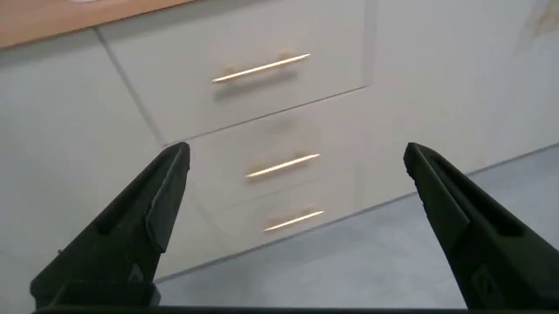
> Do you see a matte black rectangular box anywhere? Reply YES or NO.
NO.
> From the camera, how far is the surface at (541, 205)? (in centimeters) Digits only.
89.2
> At which pixel can you see a horizontal gold bar handle, and how far away, in centimeters?
(260, 69), 45.3 centimeters
